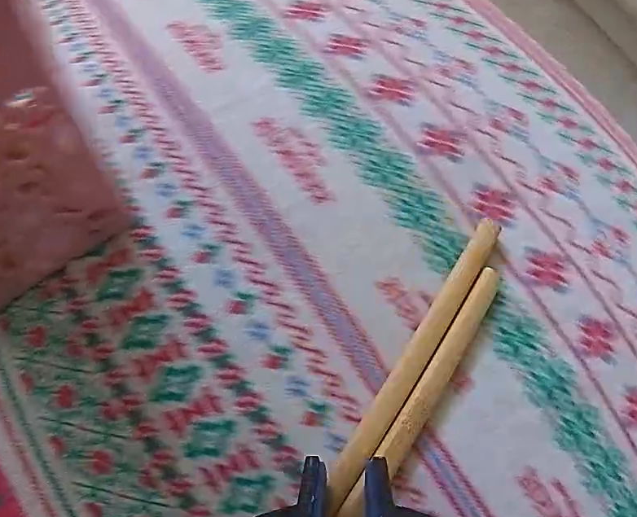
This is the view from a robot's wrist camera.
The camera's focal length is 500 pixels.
> Find the depth of pixel (210,29). Write numbers in words.
one hundred eighty-seven millimetres
> How far off is pixel (214,220) from whoever took this picture? Write numbers in words.
one hundred fifty millimetres
> I'd like the distance from the camera to pixel (288,395). Write numbers in words.
one hundred twenty-nine millimetres
> Pixel (519,475) vs pixel (423,244): is the first one nearer the camera? Return a boolean.
true
> In the actual world, pixel (288,395) is how far from pixel (402,382)? Write numbers in words.
thirty-one millimetres
